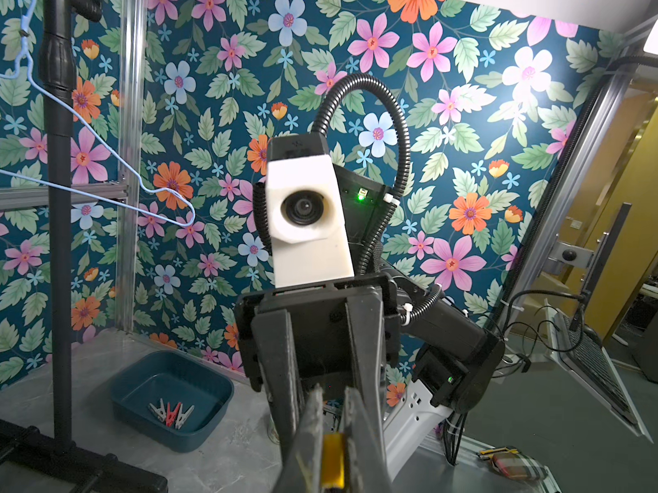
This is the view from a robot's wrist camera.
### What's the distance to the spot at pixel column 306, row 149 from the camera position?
15.0 cm.

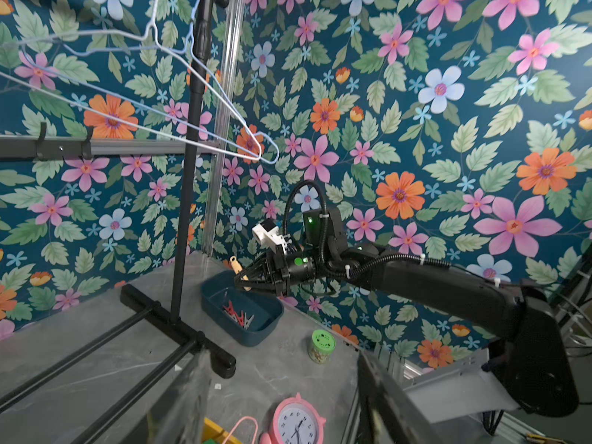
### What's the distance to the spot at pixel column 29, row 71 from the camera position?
42.5 cm.

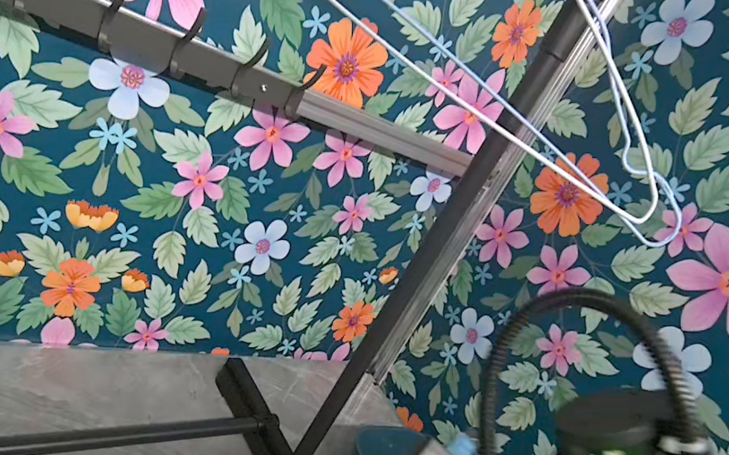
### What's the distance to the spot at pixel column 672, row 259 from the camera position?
76.2 cm.

